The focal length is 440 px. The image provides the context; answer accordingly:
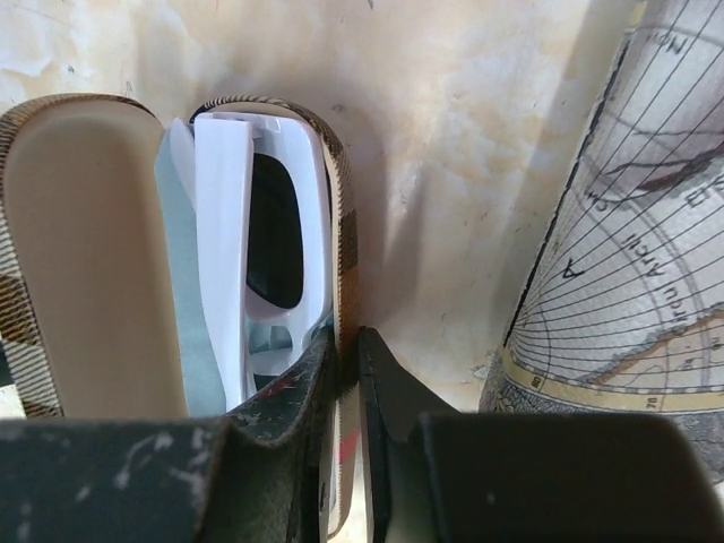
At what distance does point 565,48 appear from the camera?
108mm

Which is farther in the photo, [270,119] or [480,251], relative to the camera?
[480,251]

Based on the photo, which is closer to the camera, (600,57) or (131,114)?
(600,57)

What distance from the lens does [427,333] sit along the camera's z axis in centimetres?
14.9

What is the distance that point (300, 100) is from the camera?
133 mm

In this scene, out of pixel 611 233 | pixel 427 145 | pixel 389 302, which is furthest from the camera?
pixel 389 302

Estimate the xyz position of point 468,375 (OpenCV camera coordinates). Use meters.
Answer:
(0.036, 0.034, 0.150)

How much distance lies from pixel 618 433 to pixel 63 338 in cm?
16.6

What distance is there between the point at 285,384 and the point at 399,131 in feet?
0.255

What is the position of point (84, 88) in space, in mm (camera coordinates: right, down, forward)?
(-99, -66, 156)

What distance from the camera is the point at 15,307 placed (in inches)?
5.25

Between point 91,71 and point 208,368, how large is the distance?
11.1cm

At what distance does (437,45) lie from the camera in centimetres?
11.6

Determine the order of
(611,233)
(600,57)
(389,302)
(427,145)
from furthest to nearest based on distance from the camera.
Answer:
(389,302)
(427,145)
(600,57)
(611,233)

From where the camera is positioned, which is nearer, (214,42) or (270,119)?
(270,119)

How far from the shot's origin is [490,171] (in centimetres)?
12.4

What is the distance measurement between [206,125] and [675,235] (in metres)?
0.112

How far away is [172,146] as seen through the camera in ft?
0.439

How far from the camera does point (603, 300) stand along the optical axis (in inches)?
3.55

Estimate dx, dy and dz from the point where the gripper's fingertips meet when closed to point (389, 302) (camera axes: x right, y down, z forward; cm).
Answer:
(1.3, -1.1, 0.0)

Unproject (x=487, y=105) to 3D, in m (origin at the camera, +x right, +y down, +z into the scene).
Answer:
(0.033, -0.045, 0.118)

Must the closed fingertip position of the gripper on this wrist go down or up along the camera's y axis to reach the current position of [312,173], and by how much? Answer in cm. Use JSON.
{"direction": "up", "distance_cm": 4.6}

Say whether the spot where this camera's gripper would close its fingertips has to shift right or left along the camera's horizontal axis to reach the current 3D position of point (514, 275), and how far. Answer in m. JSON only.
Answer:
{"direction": "right", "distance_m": 0.049}

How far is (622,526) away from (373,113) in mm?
118

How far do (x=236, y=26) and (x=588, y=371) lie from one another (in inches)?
5.26

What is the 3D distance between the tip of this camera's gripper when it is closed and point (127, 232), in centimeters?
8.6

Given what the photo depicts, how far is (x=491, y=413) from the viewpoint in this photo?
3.5 cm
